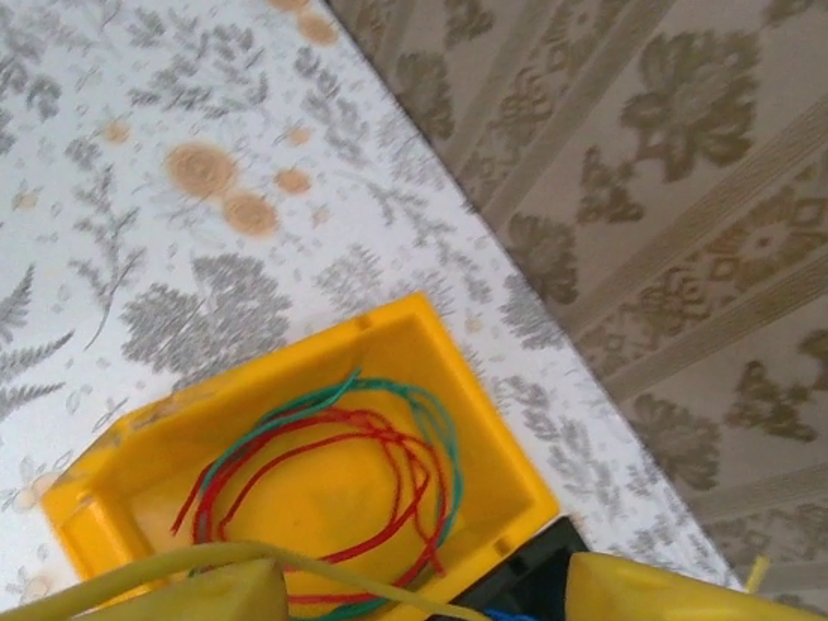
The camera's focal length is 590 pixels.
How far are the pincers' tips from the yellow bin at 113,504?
198mm
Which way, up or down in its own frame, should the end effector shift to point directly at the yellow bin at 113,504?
down
